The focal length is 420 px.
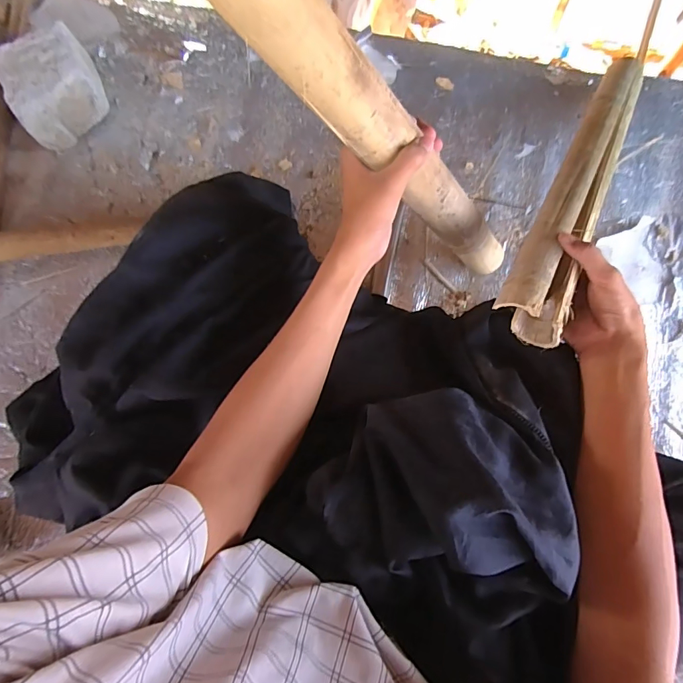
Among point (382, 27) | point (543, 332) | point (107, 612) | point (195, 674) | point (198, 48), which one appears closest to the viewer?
point (107, 612)

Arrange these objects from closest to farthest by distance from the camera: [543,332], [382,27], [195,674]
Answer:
1. [195,674]
2. [543,332]
3. [382,27]

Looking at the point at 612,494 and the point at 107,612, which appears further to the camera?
the point at 612,494

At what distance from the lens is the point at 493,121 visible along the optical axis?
2.148ft

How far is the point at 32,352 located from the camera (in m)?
0.598

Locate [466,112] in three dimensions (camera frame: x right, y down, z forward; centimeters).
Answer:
(19.9, -36.3, 65.8)

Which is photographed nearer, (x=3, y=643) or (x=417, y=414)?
(x=3, y=643)

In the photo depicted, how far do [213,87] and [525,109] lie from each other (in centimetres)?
50.0

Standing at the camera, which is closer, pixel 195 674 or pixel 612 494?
pixel 195 674

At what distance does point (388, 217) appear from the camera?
16.11 inches

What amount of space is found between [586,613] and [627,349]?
241 mm

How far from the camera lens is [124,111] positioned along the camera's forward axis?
2.226 ft

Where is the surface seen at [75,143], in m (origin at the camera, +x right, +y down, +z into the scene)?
(-0.400, -0.300, 0.661)

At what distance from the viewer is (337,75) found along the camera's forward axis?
30.9 cm

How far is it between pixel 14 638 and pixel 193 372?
0.805 feet

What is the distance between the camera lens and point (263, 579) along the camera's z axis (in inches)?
13.78

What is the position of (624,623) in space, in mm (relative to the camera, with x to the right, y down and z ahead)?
(219, 218, 317)

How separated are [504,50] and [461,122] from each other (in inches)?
35.88

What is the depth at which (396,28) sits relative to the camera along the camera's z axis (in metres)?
1.160

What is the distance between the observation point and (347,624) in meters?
0.333

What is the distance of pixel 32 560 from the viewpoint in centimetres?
22.5

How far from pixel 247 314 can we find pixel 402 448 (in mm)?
221

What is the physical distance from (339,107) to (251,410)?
0.261m
